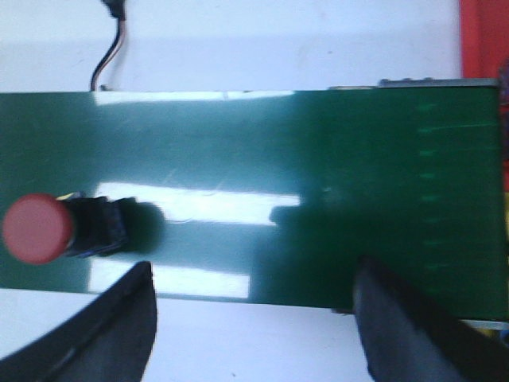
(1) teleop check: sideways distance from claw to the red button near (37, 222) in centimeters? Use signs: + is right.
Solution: -9.2
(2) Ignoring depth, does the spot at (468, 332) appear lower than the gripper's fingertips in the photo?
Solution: Yes.
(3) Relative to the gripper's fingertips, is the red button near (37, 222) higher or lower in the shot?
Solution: Higher.
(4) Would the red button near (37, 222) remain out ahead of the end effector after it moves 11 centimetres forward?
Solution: No.
